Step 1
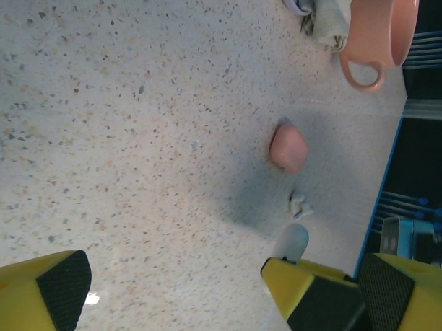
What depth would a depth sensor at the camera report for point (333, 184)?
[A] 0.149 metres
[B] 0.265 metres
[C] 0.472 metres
C
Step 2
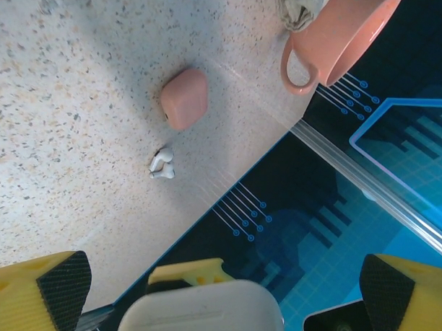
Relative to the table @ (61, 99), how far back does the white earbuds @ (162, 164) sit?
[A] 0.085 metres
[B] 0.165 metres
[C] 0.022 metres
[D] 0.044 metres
B
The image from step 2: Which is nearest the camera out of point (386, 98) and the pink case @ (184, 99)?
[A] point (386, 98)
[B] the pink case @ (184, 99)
B
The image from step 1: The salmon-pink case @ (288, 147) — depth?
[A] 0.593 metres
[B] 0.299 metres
B
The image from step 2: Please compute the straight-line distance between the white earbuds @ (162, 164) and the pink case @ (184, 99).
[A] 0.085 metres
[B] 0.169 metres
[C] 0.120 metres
C
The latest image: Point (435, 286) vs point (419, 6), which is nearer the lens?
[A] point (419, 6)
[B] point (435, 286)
B
